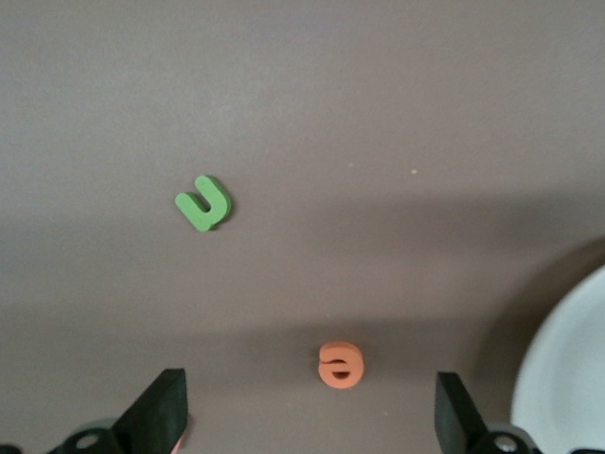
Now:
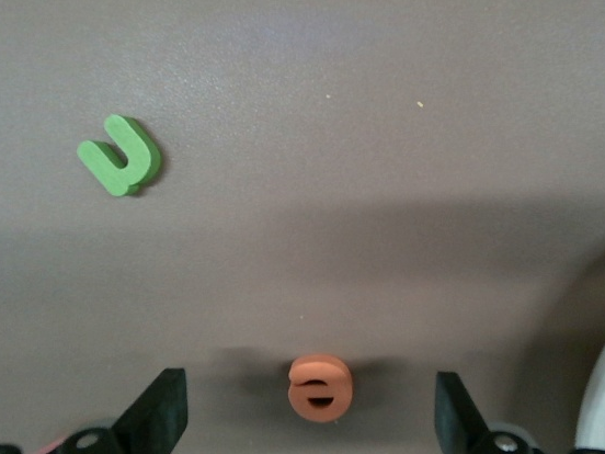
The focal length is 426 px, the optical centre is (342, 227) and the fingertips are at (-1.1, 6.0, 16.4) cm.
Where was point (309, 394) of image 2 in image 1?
[333, 369]
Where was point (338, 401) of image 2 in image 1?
[354, 374]
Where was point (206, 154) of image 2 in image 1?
[264, 200]
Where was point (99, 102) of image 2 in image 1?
[189, 165]
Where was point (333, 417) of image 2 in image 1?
[350, 385]
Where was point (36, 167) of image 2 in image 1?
[144, 210]
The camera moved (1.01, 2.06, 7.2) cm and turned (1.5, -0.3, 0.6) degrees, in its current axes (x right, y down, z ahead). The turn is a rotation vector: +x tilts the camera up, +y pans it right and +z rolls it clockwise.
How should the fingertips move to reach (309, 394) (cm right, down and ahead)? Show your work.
Match in image 1: (333, 369)
Lens distortion: small
Without the rotation = (333, 369) rotated by (-1.5, 0.3, -0.6) degrees = (337, 382)
Parallax in x = 337 - 309 = 28 px
Pixels from centre = 337 - 342 = -5 px
Depth = (focal length * move right - pixels from centre * move ahead) / parallax = (426 * 1.01 - (-5) * 7.2) / 28 = (430.26 - (-36)) / 28 = 466.26 / 28 = 16.7 cm
Right of the camera = (x - centre x) * depth / focal length = (309 - 342) * 16.7 / 426 = -1.3 cm
Down from the camera = (y - centre y) * depth / focal length = (394 - 227) * 16.7 / 426 = 6.5 cm
Offset = (right, down, depth) - fingertips = (-1.3, 6.5, 16.7) - (-1.1, 6.0, 16.4) = (-0.2, 0.5, 0.3) cm
Between the fingers? yes
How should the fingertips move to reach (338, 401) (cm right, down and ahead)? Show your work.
Match in image 1: (354, 374)
Lens distortion: small
Without the rotation = (354, 374) rotated by (-1.5, 0.3, -0.6) degrees = (358, 386)
Parallax in x = 358 - 338 = 20 px
Pixels from centre = 358 - 342 = 16 px
Depth = (focal length * move right - pixels from centre * move ahead) / parallax = (426 * 1.01 - 16 * 7.2) / 20 = (430.26 - 115.2) / 20 = 315.06 / 20 = 15.8 cm
Right of the camera = (x - centre x) * depth / focal length = (338 - 342) * 15.8 / 426 = -0.1 cm
Down from the camera = (y - centre y) * depth / focal length = (401 - 227) * 15.8 / 426 = 6.5 cm
Offset = (right, down, depth) - fingertips = (-0.1, 6.5, 15.8) - (-1.1, 6.0, 16.4) = (1.0, 0.5, -0.6) cm
Between the fingers? yes
